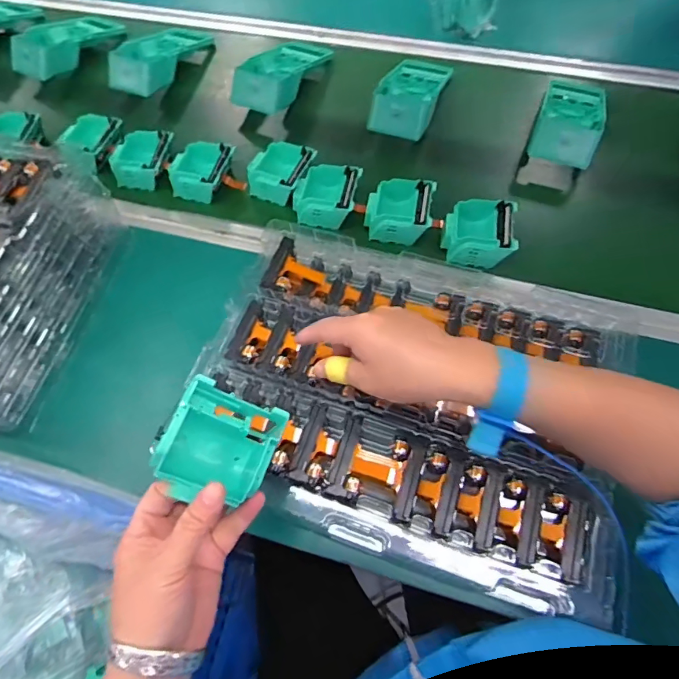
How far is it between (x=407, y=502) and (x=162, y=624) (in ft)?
0.637

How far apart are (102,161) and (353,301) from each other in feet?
1.434

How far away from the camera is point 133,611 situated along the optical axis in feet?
0.892

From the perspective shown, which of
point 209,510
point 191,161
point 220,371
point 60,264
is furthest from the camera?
point 191,161

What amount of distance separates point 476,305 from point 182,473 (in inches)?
12.82

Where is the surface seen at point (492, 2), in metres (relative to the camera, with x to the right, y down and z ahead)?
(0.265, -0.584, 0.793)

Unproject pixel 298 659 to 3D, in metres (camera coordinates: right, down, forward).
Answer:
(-0.053, 0.414, 0.593)

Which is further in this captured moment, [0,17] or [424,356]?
[0,17]

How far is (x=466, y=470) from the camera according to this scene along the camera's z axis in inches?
15.13

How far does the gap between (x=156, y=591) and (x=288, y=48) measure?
788 millimetres

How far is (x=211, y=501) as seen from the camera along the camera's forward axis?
0.299 metres

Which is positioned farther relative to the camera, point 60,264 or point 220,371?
point 60,264

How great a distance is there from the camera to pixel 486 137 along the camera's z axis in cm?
85.9

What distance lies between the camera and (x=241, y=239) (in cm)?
57.6

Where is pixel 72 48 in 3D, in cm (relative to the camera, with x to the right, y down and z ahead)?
(-44.8, -48.6, 76.6)

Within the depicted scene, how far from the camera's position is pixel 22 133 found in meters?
0.645

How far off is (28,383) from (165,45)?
62.4 centimetres

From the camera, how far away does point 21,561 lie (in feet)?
1.533

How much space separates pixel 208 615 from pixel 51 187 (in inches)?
17.00

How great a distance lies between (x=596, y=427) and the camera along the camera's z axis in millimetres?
314

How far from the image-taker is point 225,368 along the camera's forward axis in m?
0.433

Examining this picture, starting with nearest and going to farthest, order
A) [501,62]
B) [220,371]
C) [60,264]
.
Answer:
[220,371], [60,264], [501,62]

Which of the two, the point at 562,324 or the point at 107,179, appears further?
the point at 107,179
